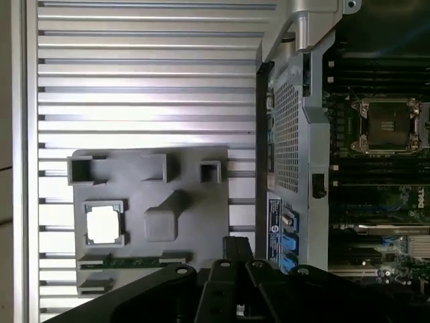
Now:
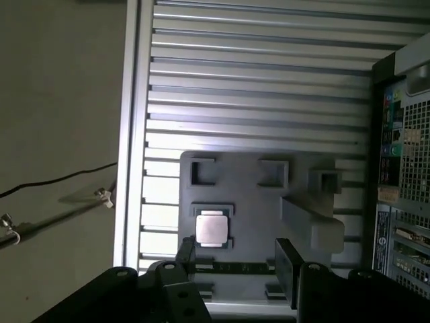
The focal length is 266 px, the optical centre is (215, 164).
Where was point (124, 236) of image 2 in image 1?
[24, 237]
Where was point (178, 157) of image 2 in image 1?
[72, 156]
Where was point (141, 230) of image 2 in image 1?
[40, 230]
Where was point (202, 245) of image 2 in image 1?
[95, 242]
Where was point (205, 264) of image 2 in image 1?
[95, 260]
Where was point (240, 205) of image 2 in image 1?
[134, 200]
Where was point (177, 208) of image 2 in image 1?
[72, 206]
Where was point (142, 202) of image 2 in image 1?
[40, 203]
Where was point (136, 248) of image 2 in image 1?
[36, 249]
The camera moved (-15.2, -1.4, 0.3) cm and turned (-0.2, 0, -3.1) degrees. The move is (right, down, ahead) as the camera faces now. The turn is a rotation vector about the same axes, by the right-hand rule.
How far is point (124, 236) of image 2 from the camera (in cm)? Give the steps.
Match in image 1: (24, 237)
Lens distortion: small
Without the rotation = (24, 237) rotated by (0.2, 0, 3.1) degrees = (21, 226)
Disparity in x = 21 - 124 = -103 px
Pixels from centre = 21 - 215 = -194 px
Depth = (focal length * move right - pixels from centre * move ahead) / disparity = (266 * (-15.2) - (-194) * 0.3) / (-103) = (-4043.2 - (-58.2)) / (-103) = -3985 / (-103) = 38.7 cm
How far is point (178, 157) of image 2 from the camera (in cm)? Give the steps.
Match in image 1: (72, 156)
Lens distortion: small
Without the rotation = (72, 156) rotated by (0.2, 0, 3.1) degrees = (73, 147)
Disparity in x = 73 - 178 = -105 px
Pixels from centre = 73 - 215 = -142 px
Depth = (focal length * move right - pixels from centre * move ahead) / disparity = (266 * (-15.2) - (-142) * 0.3) / (-105) = (-4043.2 - (-42.6)) / (-105) = -4000.6 / (-105) = 38.1 cm
